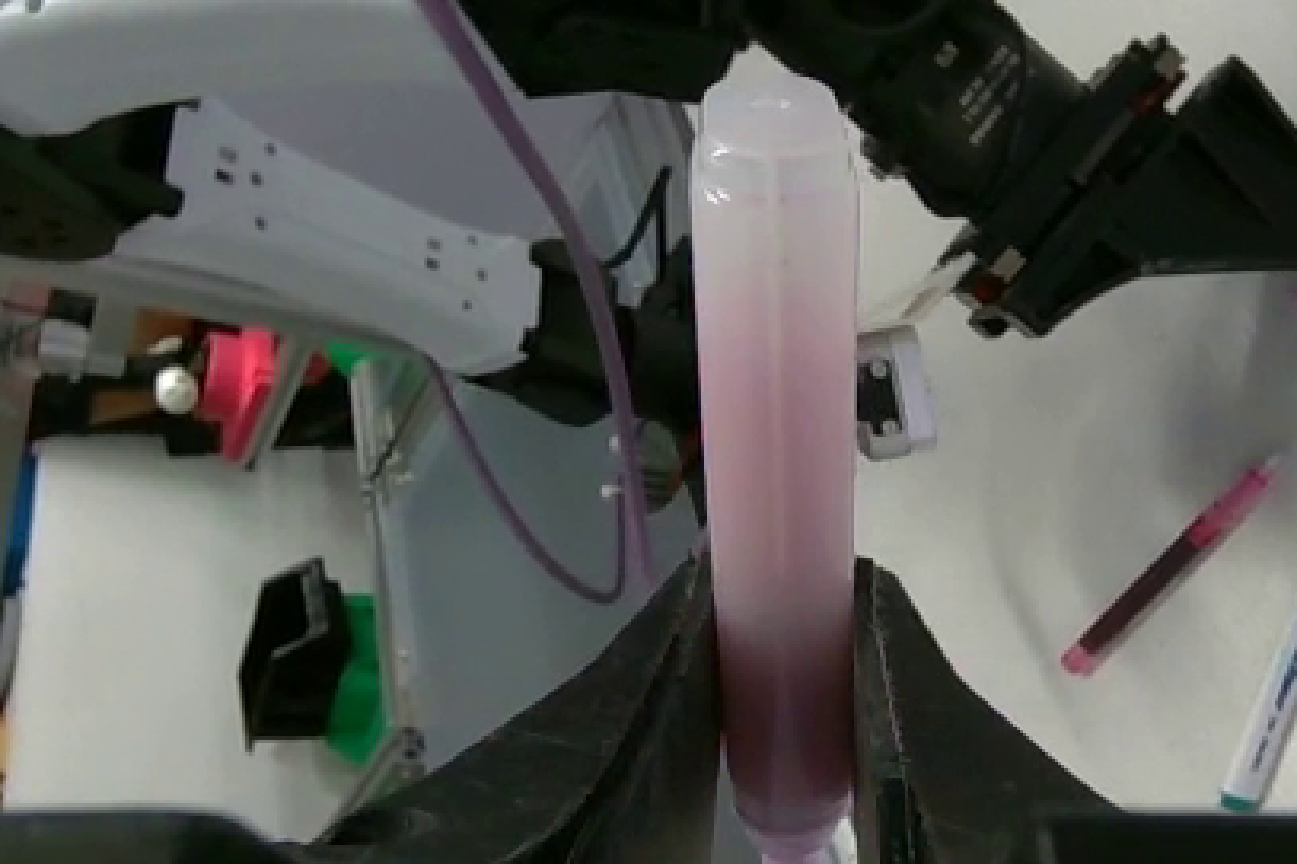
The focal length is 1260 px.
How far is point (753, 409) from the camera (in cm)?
11.2
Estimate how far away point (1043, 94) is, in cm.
37.9
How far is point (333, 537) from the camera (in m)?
2.089
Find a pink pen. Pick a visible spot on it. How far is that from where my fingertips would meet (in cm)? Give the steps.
Where the fingertips would meet: at (788, 595), depth ~ 14.9 cm
Pink pen: at (769, 352), depth ~ 11.0 cm
Ahead = object depth - fingertip depth = 11.0 - 14.9 = -3.9 cm
Right of the fingertips ~ 0.0 cm
Down from the fingertips ~ -2.6 cm
Distance = sqrt(ahead**2 + right**2 + down**2) = sqrt((-3.9)**2 + 0.0**2 + (-2.6)**2) = 4.7 cm
